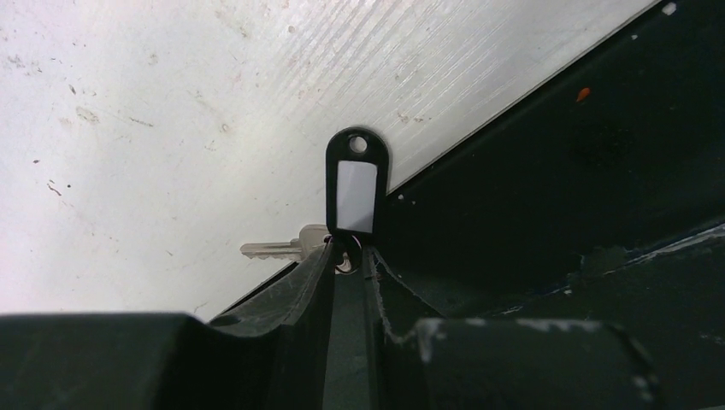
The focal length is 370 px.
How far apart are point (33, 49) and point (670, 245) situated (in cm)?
24.7

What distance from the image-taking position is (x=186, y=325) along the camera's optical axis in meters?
0.034

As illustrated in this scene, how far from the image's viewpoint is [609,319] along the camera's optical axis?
12.9 centimetres

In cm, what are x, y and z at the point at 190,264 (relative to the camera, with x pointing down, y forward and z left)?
(2.8, 18.9, 8.7)

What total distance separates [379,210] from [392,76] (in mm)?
47

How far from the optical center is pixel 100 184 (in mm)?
181

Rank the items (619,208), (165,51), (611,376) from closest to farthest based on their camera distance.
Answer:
1. (611,376)
2. (619,208)
3. (165,51)

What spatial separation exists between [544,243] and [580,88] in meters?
0.050

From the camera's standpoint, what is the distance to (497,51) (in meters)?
0.102

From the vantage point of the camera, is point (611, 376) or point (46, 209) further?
point (46, 209)

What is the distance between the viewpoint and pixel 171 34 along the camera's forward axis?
130mm

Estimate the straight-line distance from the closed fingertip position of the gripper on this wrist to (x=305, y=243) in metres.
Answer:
0.019

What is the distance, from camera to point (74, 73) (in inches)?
5.97

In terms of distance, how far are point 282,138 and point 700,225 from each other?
13.5 centimetres

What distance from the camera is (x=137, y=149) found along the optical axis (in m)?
0.162

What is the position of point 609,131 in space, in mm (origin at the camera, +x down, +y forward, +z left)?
(-22, 103, -70)

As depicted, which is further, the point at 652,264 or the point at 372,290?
the point at 652,264

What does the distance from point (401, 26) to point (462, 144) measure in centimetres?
4.0

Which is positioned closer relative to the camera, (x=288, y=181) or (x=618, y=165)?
(x=618, y=165)

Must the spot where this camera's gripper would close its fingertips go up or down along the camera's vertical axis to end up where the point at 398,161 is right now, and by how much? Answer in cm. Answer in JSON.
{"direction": "up", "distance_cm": 3.3}

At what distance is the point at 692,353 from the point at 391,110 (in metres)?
0.132

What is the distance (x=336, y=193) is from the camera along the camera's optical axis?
0.139m

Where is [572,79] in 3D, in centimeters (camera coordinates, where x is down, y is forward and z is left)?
(-3.5, 10.0, -5.8)

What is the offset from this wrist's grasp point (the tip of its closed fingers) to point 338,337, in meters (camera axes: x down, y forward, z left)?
(0.044, 0.026, 0.005)

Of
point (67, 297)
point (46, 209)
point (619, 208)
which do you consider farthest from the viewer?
point (67, 297)

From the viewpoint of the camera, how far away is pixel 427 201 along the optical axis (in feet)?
0.428

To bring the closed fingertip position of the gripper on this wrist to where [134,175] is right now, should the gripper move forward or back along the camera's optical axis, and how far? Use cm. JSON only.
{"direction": "forward", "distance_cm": 2.0}
